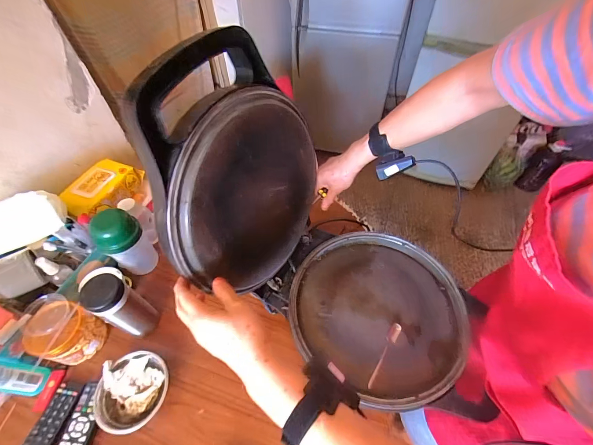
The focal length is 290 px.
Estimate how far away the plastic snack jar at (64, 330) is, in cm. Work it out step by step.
Opposite edges: (28, 308), (107, 337)
Real size ≈ 16.5 cm
Size in the image = √((107 - 28)² + (337 - 308)²) = 84 px
Distance from the camera = focal length · real size / size in the image = 290 · 16.5 / 84 = 57.0 cm
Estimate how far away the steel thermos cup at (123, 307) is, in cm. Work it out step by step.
Opposite edges: (82, 280), (154, 329)
Real size ≈ 16.7 cm
Size in the image = √((154 - 82)² + (329 - 280)²) = 87 px
Distance from the camera = focal length · real size / size in the image = 290 · 16.7 / 87 = 55.7 cm
